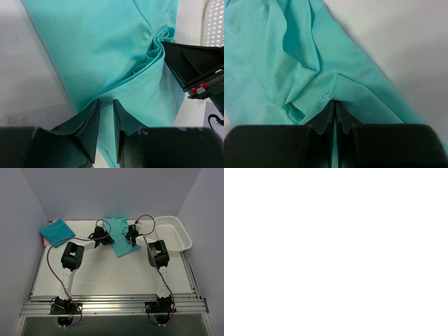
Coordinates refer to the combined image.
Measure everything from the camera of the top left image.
Counting only the direction the gripper points, the cloth at (105, 45) is ahead of the jaw tips by 2 inches.
